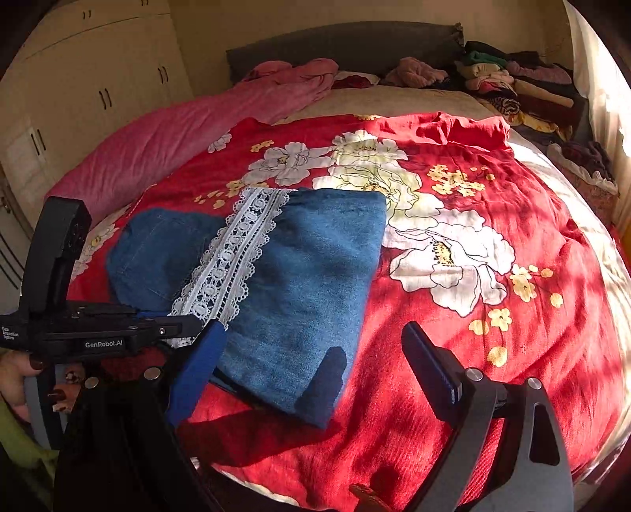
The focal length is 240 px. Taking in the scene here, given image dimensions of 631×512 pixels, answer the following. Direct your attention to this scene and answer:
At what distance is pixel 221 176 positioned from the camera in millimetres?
429

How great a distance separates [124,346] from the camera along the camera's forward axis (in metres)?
0.10

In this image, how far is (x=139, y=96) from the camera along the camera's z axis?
153.5cm

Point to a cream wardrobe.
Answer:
[79, 87]

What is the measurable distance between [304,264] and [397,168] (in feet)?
0.78

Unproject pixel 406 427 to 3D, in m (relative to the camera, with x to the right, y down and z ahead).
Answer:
(0.059, 0.106, 0.117)

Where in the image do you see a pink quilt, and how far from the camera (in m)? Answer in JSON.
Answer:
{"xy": [189, 130], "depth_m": 0.573}

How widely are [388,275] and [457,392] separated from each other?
150 millimetres

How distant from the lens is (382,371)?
146 millimetres

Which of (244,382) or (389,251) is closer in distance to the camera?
(244,382)

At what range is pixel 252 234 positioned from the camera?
241 millimetres

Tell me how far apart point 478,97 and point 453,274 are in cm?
165.9

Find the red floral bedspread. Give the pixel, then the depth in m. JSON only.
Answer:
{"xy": [468, 342], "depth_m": 0.147}

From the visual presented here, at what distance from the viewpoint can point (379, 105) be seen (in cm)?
79.3

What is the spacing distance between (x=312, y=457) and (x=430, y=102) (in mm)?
1220

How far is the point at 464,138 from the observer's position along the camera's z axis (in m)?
0.40

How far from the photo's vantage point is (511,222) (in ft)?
0.69

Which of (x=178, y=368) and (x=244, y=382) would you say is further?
(x=244, y=382)

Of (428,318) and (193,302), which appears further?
(193,302)

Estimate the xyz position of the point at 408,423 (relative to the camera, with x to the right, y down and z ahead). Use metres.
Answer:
(0.060, 0.104, 0.118)

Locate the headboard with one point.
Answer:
(343, 43)
